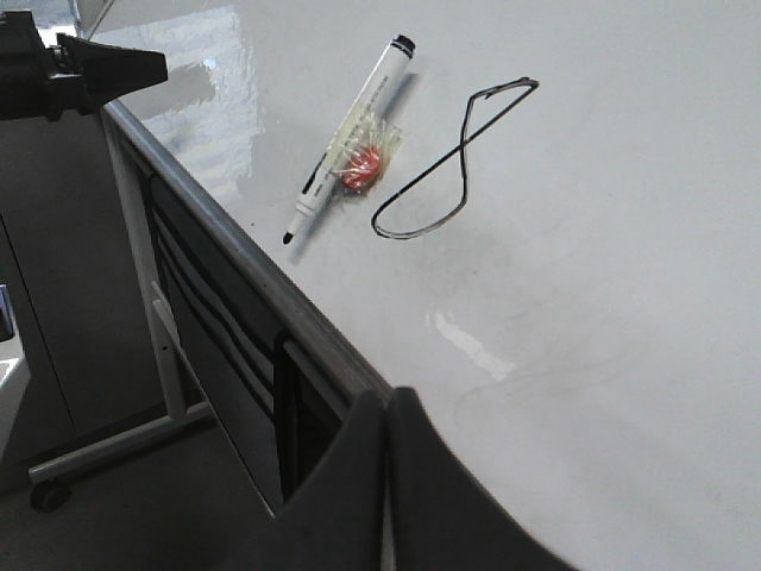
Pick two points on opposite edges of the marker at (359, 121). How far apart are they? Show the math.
Physical size ~ 13.6 cm
Edge pixels: (286, 243), (409, 40)
Size in the image = sqrt((409 - 286)**2 + (243 - 40)**2) = 237 px
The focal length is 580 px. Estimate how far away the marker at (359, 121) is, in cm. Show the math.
Distance = focal length * physical size / size in the image = 580 * 13.6 / 237 = 33.3 cm
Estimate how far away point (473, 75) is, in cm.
32.2
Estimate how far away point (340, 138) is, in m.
0.34
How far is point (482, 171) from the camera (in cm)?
29.6
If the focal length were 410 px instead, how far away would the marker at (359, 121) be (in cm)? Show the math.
Distance = focal length * physical size / size in the image = 410 * 13.6 / 237 = 23.5 cm
